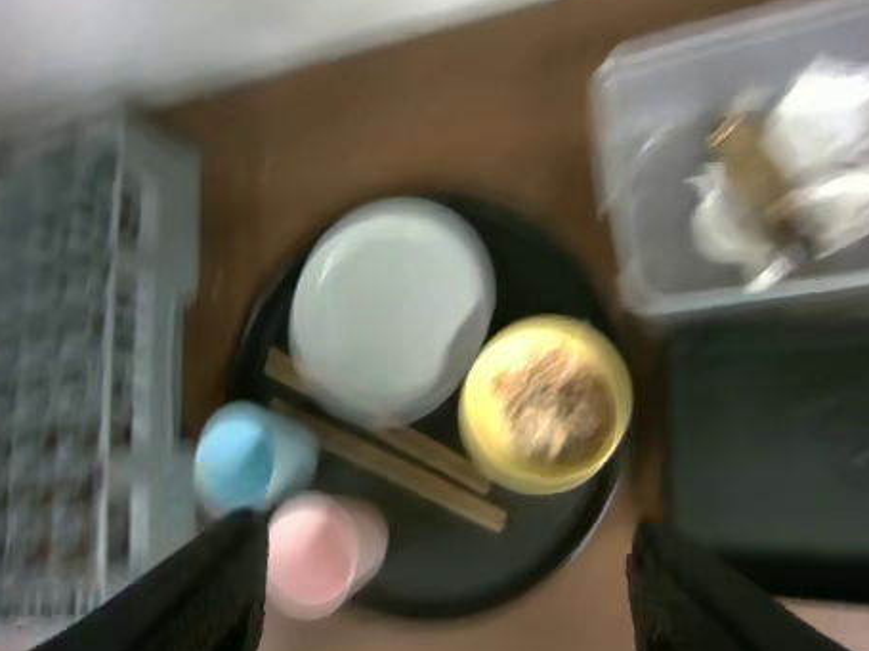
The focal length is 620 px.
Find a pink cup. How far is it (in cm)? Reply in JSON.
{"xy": [327, 529], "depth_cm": 46.0}
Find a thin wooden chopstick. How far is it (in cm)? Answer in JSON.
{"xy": [344, 443], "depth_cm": 54.9}
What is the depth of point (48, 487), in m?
0.578
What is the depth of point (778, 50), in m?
0.439
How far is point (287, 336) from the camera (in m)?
0.588
